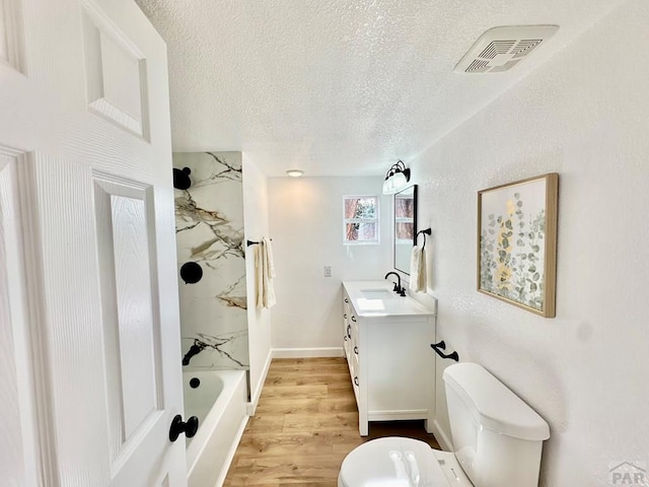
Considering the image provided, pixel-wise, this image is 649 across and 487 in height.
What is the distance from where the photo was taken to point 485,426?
106 cm

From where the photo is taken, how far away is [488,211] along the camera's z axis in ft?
4.43

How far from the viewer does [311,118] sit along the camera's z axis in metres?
1.51

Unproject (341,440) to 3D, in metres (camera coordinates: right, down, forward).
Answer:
(0.12, 1.44, 2.04)

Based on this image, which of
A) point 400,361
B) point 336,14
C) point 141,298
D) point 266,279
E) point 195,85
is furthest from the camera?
point 266,279

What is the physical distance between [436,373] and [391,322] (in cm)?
51

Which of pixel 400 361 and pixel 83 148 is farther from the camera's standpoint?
pixel 400 361

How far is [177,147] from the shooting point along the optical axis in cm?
204

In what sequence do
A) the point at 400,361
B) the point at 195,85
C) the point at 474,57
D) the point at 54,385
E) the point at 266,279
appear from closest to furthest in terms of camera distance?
the point at 54,385
the point at 474,57
the point at 195,85
the point at 400,361
the point at 266,279

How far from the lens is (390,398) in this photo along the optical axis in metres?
2.08

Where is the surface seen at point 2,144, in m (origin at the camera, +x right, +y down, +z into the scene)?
(-0.43, -0.13, 0.37)

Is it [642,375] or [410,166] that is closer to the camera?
[642,375]

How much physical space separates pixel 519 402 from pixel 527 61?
131cm

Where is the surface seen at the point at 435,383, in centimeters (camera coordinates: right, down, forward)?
(82, 103, 207)

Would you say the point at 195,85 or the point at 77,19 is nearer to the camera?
the point at 77,19

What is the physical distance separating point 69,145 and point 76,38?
205mm

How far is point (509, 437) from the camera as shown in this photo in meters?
1.03

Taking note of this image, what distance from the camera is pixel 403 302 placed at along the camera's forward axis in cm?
240

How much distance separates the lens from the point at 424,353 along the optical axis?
2.08m

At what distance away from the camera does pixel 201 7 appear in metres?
0.79

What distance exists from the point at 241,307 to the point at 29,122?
1.99 m

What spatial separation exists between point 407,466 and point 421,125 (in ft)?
5.72

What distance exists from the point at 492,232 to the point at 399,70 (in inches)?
32.9
